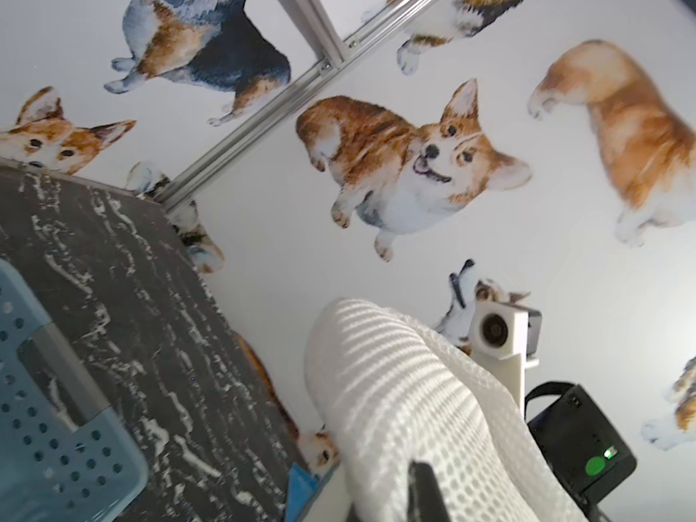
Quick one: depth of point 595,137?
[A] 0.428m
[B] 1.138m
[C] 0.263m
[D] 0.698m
D

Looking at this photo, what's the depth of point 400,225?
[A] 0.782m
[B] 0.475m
A

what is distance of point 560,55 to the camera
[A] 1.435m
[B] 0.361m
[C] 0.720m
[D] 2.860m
C

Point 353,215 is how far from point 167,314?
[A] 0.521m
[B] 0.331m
B

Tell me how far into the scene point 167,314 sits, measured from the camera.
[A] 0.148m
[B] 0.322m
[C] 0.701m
C

